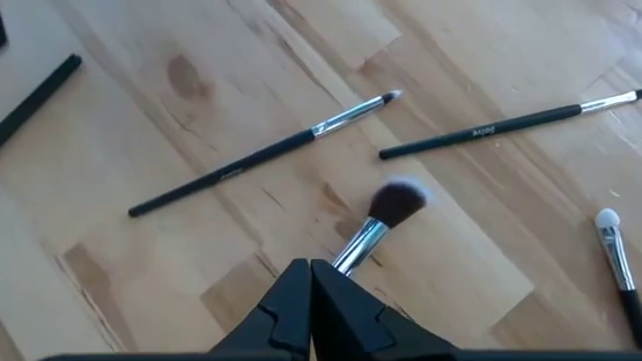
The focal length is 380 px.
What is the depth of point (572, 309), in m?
0.178
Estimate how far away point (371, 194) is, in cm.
19.3
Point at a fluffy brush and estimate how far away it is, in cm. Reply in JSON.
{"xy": [399, 200], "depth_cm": 17.7}
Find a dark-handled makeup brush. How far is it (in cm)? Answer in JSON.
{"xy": [339, 120], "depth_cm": 19.9}
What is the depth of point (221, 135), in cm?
20.2
